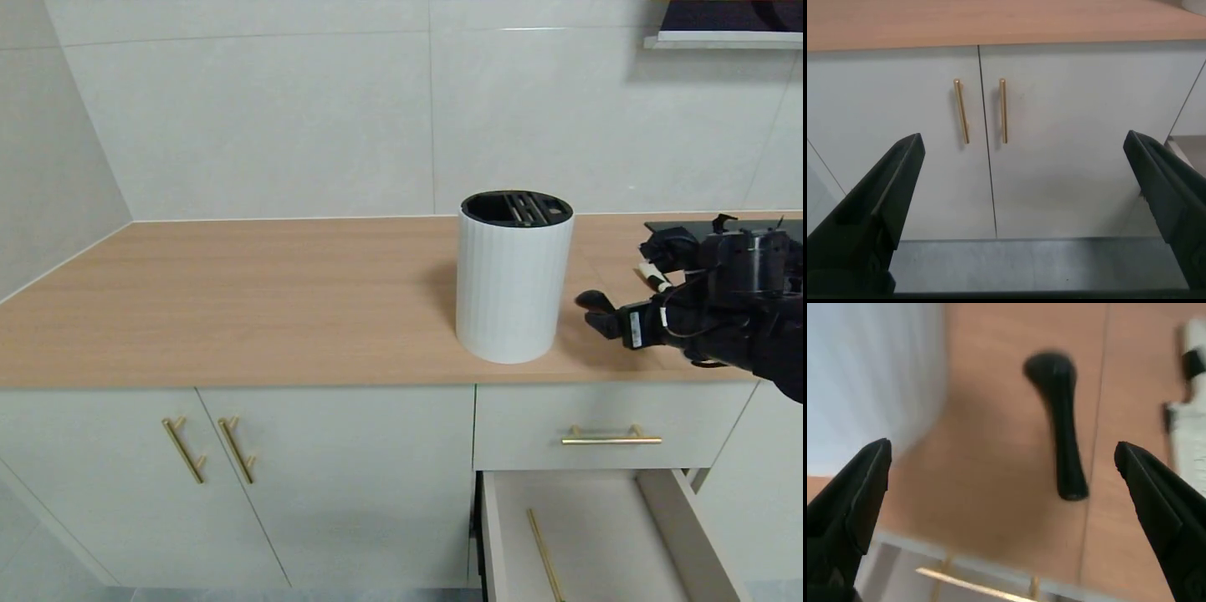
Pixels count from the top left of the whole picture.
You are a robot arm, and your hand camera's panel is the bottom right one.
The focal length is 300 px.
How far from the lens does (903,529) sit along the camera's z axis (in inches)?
7.16

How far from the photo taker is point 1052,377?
241 mm

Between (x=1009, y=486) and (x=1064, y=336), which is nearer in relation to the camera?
(x=1009, y=486)

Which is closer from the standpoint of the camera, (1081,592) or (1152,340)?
(1081,592)

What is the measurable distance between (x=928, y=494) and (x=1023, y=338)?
0.586ft

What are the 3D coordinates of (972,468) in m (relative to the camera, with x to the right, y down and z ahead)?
(-0.024, 0.011, 0.210)

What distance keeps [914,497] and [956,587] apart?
14.3cm

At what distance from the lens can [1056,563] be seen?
188 millimetres

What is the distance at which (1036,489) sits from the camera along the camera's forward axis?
0.210m

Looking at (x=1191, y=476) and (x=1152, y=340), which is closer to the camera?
(x=1191, y=476)

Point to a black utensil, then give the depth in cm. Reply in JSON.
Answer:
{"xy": [1059, 421], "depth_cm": 22.7}

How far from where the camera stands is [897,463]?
20.2 centimetres

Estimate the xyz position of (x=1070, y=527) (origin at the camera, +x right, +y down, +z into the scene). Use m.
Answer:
(0.042, 0.049, 0.201)

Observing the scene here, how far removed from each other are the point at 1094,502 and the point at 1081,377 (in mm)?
120

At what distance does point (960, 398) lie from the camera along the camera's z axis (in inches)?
9.34

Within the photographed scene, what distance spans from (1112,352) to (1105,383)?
0.147 ft

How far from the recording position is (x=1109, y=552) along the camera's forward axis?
0.647ft

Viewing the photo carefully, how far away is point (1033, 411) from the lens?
24.2 centimetres
